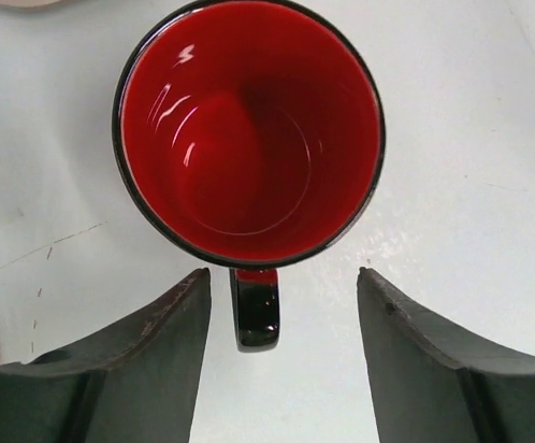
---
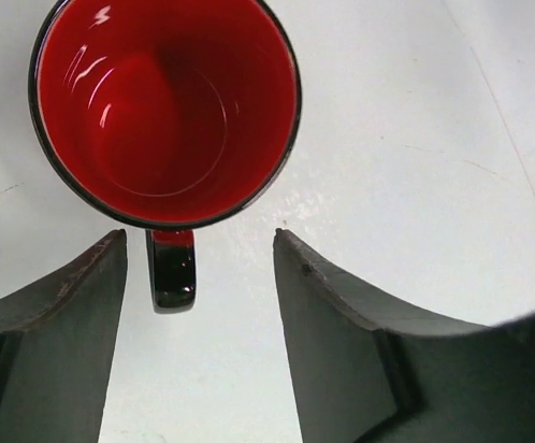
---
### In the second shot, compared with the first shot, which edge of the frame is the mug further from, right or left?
right

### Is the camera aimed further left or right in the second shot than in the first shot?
right

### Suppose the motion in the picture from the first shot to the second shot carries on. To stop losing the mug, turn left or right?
left

